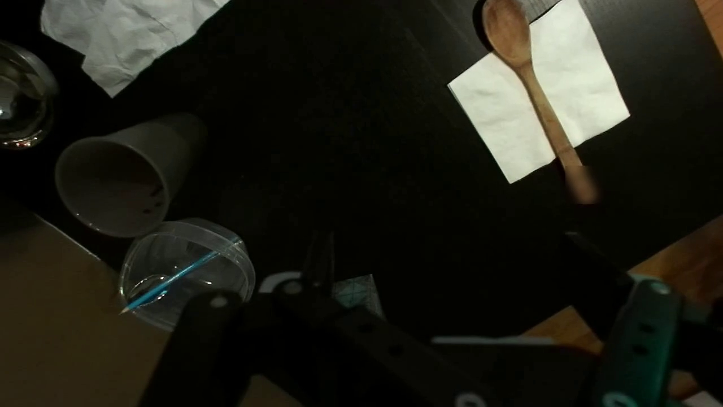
Between the patterned box at column 356, row 293 and the surface at column 636, row 94, what's closest to the camera? Answer: the surface at column 636, row 94
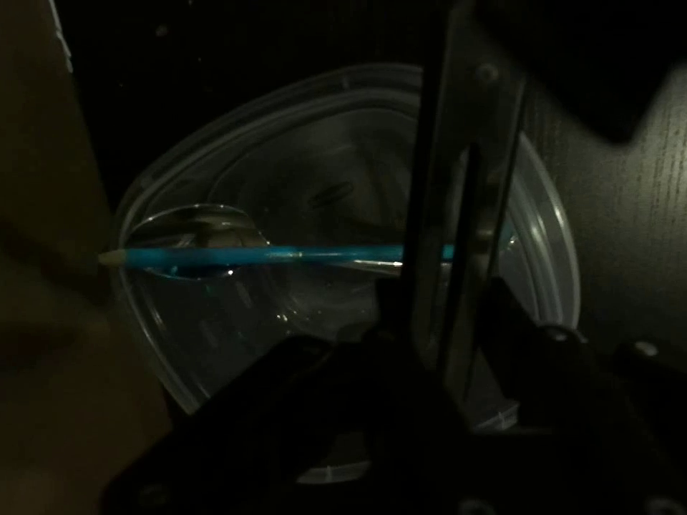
Between the stick at column 281, row 255 and the surface at column 554, row 163, what's closest to the camera? Answer: the stick at column 281, row 255
